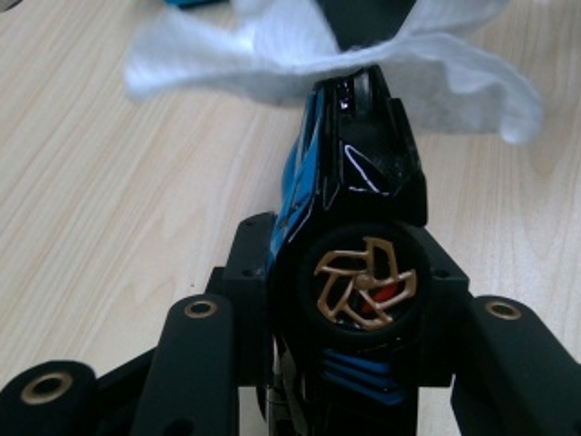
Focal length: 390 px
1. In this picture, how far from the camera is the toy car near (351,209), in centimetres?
7.5
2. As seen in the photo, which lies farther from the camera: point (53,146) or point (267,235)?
point (53,146)
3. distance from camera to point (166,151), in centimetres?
24.1
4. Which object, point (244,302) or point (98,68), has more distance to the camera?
point (98,68)
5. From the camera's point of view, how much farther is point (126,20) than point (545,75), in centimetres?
9.3
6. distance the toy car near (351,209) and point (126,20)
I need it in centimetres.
31.2
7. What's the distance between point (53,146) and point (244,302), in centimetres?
24.6
